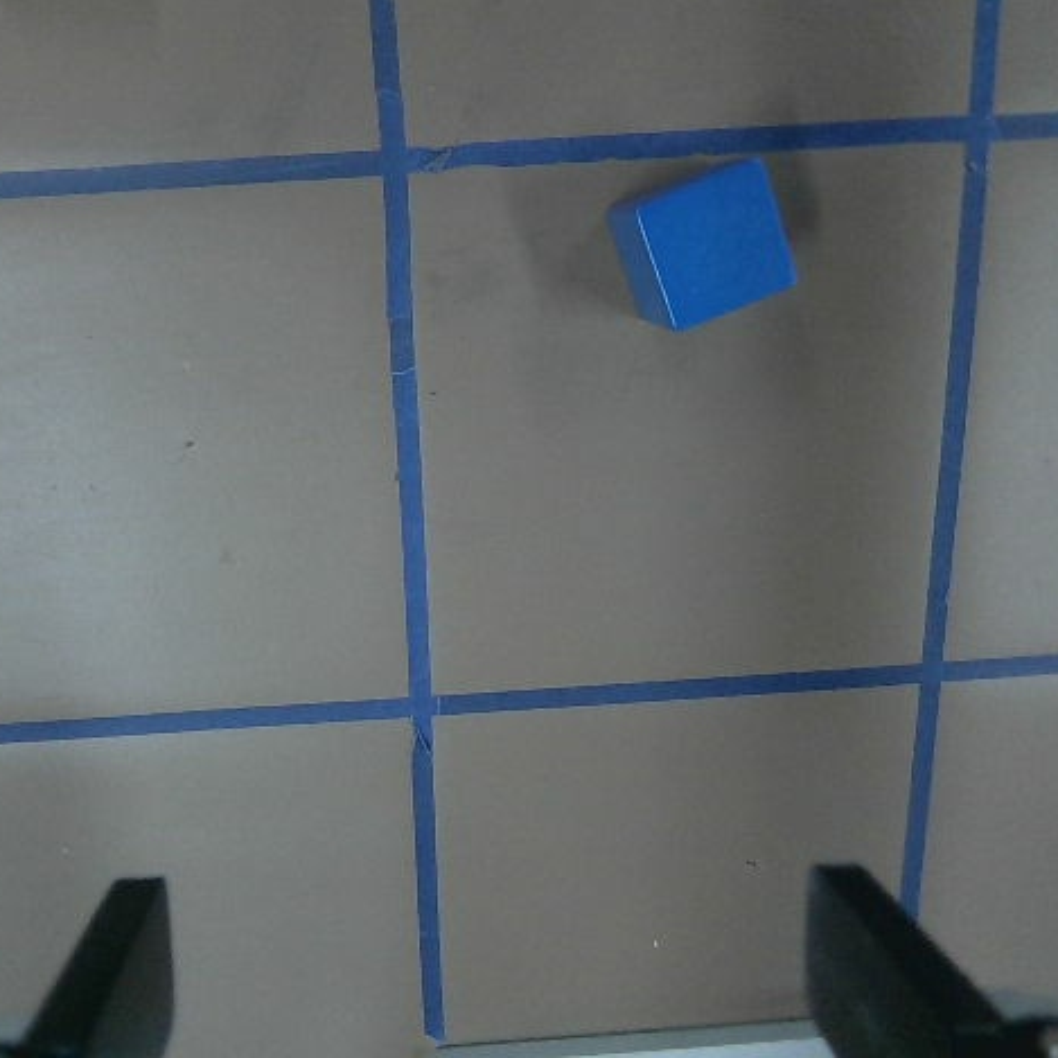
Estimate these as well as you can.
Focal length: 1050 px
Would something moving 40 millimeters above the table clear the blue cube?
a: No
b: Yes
a
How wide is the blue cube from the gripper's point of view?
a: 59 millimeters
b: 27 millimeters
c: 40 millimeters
a
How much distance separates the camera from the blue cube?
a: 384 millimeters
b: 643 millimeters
a
